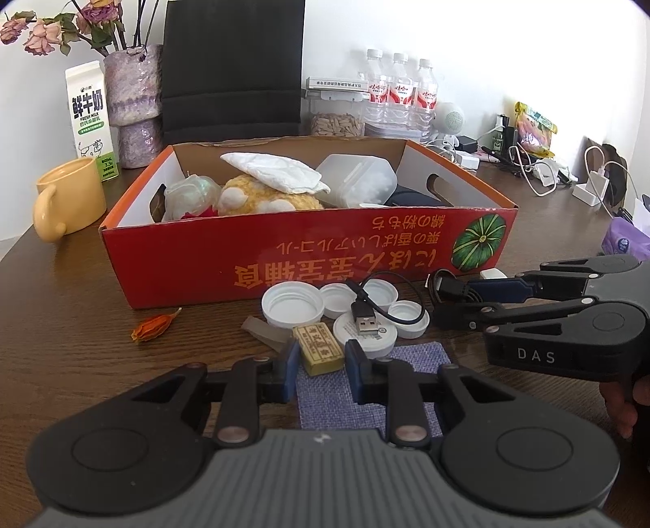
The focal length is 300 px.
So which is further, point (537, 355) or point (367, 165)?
point (367, 165)
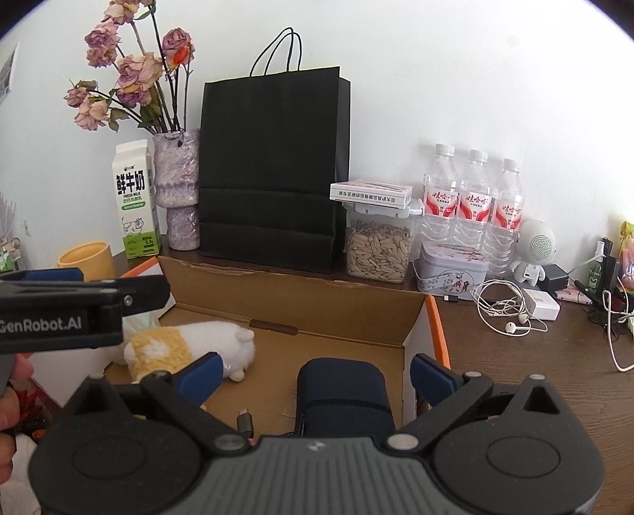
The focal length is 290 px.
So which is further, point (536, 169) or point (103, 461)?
point (536, 169)
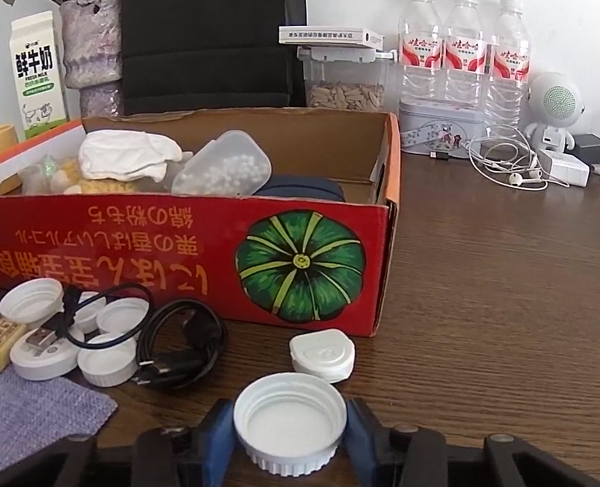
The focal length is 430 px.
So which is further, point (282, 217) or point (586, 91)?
point (586, 91)
